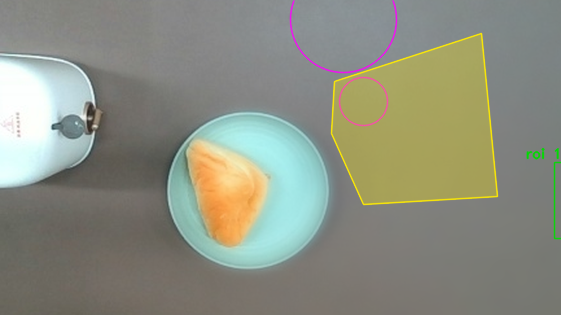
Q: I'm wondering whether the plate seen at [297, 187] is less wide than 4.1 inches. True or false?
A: False.
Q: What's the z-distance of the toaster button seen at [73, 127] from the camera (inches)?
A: I'd say 19.5 inches.
